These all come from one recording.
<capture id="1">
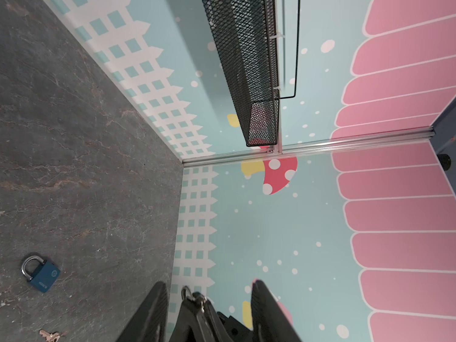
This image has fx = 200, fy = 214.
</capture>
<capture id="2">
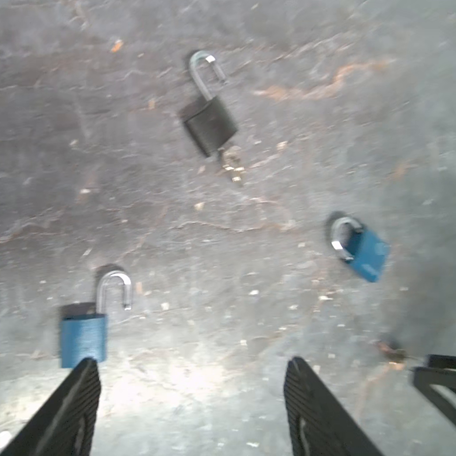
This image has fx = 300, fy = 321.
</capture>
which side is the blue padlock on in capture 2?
right
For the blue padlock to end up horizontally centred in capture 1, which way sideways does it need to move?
right
